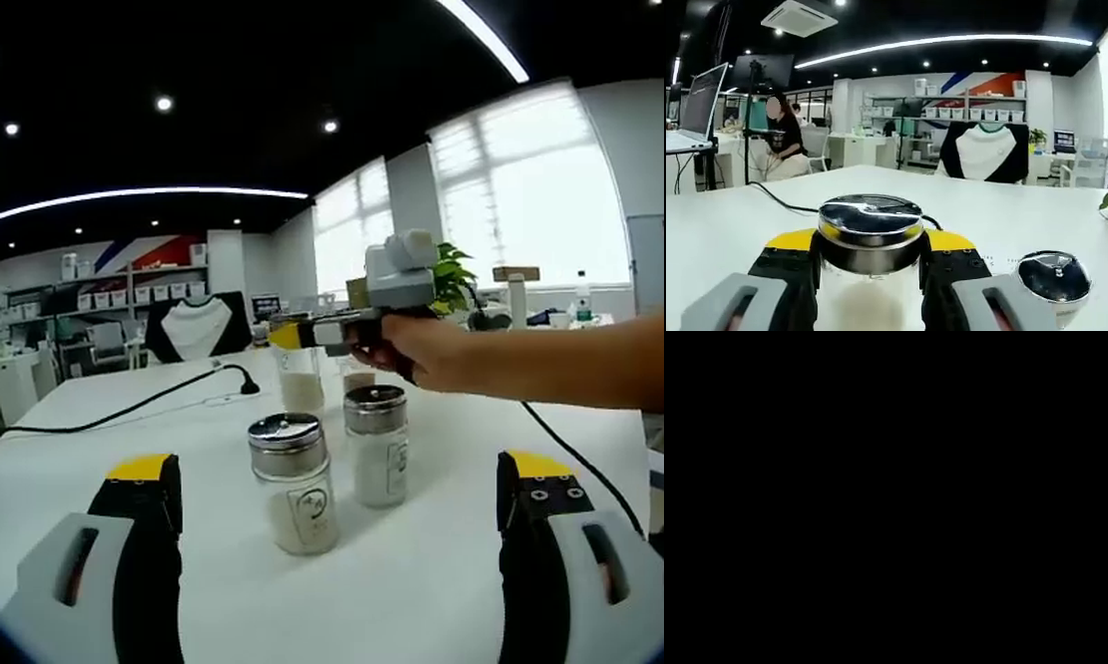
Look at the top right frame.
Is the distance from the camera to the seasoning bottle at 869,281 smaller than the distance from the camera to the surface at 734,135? yep
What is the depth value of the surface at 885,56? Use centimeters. 487.1 cm
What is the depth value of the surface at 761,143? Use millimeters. 1845 mm
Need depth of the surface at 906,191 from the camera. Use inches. 26.0 in
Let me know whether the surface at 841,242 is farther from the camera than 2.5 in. yep
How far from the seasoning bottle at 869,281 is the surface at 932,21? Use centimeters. 399.4 cm
